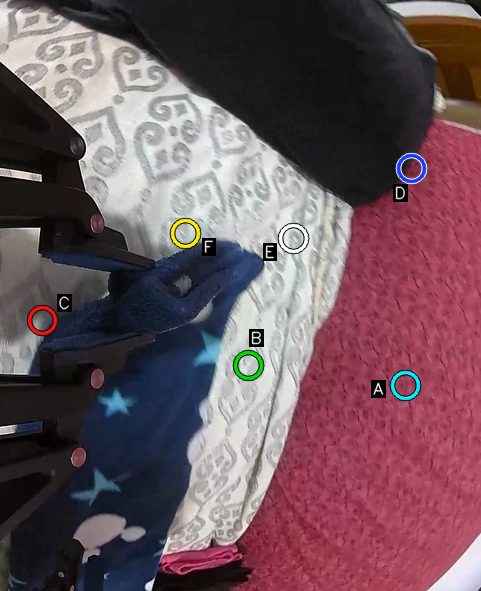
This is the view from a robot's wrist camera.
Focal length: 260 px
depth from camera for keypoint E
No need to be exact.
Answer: The range from the camera to keypoint E is 370 mm.
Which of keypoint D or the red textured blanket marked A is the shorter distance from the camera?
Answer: Of keypoint D and the red textured blanket marked A, the camera is closer to the red textured blanket marked A.
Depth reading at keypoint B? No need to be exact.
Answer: The camera's distance to keypoint B comes out to 324 mm.
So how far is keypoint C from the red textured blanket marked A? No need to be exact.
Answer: Taking depth into account, keypoint C and the red textured blanket marked A are 423 mm apart.
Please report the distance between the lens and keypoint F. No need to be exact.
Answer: From the look of it, keypoint F is 245 mm from the camera.
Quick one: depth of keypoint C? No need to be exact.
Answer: Keypoint C lies at roughly 161 mm from the camera.
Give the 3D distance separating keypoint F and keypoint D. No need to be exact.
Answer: The Euclidean distance from keypoint F to keypoint D measures 415 mm.
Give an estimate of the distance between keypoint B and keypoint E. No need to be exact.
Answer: Measured point to point, keypoint B and keypoint E are 189 mm apart.
